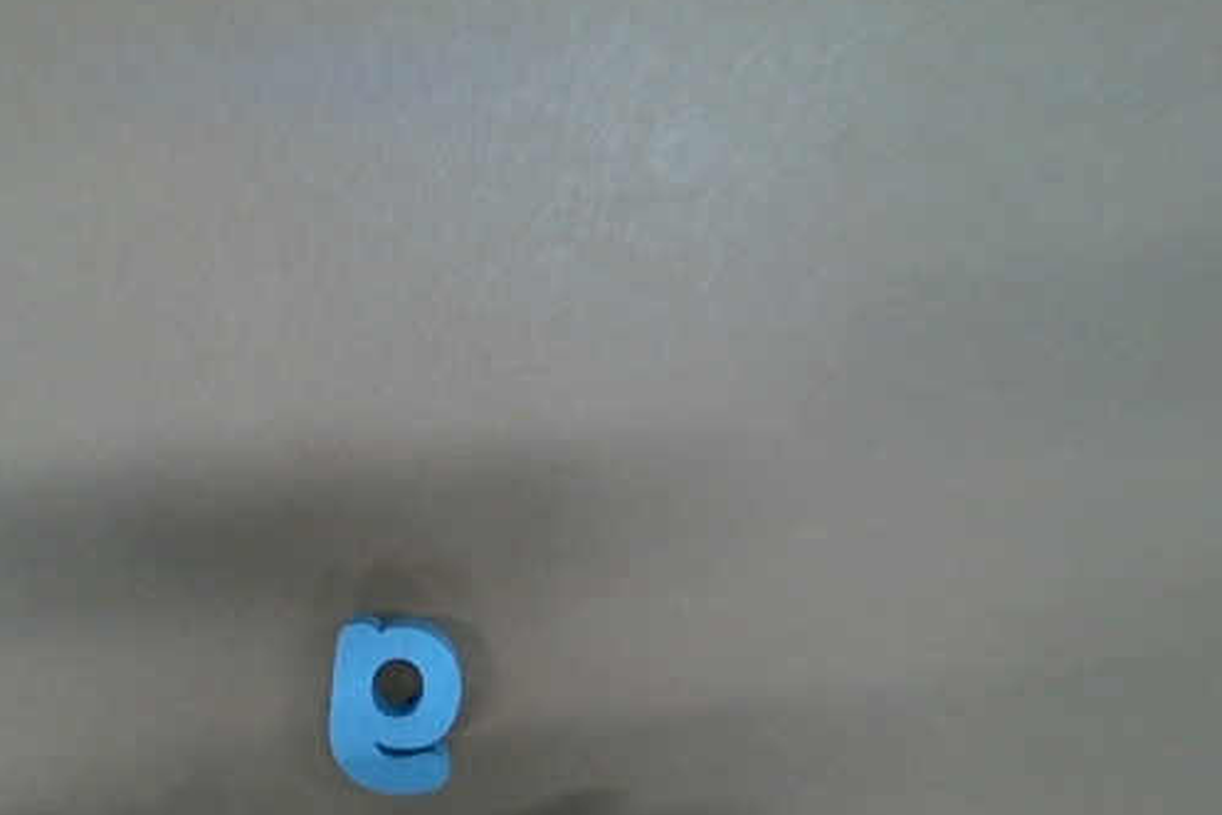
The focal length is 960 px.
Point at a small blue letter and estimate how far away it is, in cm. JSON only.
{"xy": [391, 752], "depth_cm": 18.1}
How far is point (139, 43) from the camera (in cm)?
16.2
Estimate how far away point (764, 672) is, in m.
0.188
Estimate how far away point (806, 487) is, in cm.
18.0
